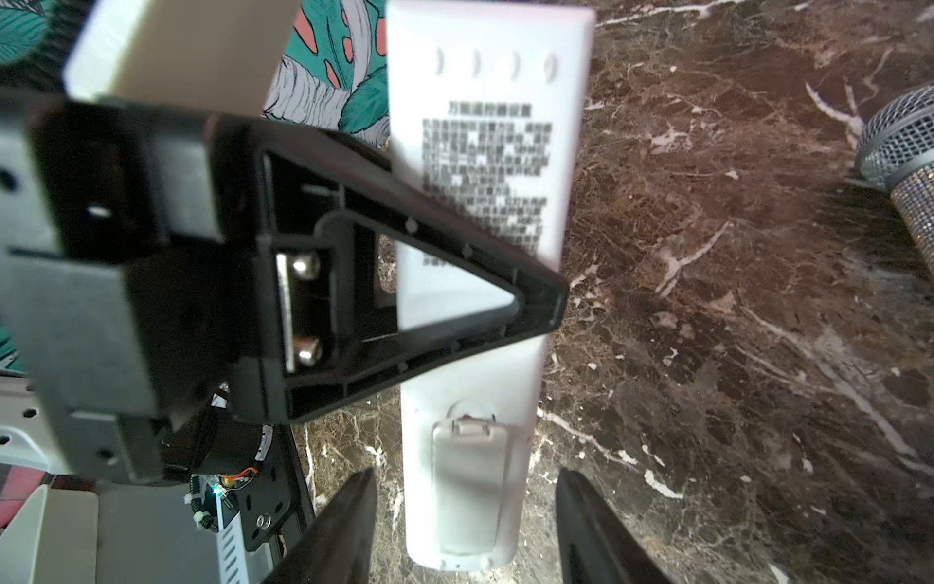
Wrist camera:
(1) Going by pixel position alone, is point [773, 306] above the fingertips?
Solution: yes
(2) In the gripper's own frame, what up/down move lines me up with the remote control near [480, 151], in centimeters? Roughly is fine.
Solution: up by 8 cm
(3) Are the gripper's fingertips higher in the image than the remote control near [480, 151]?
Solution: no
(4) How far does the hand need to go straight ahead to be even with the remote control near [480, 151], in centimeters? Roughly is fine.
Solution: 2 cm
